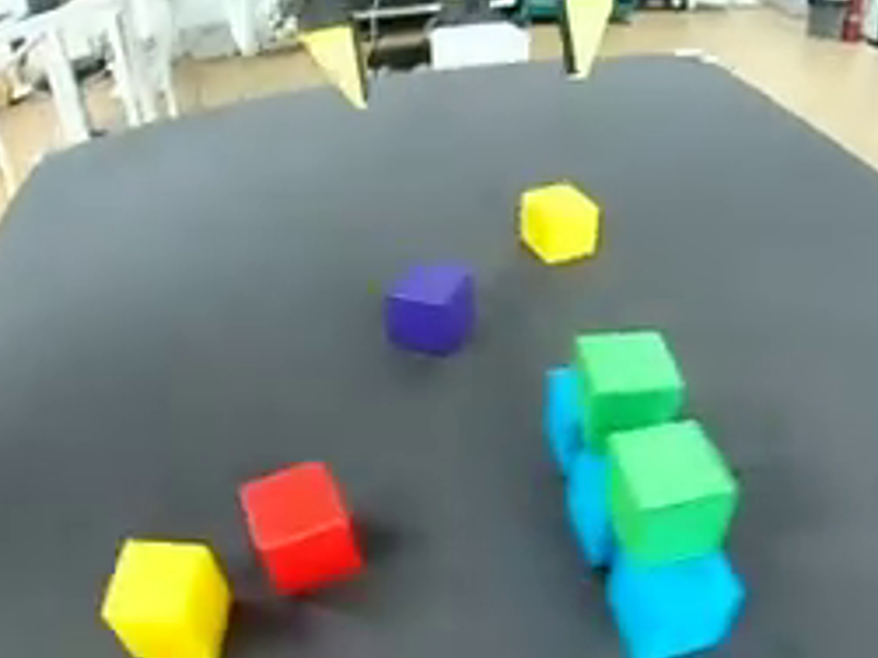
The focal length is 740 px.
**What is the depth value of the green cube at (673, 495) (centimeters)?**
20 cm

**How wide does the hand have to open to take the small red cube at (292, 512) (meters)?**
0.03 m

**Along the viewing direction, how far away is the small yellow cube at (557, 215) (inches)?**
15 in

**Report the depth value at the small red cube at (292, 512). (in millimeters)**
242 mm

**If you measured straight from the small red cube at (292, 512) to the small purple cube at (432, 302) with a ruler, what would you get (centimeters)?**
12 cm

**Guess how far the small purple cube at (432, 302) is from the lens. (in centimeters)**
32 cm

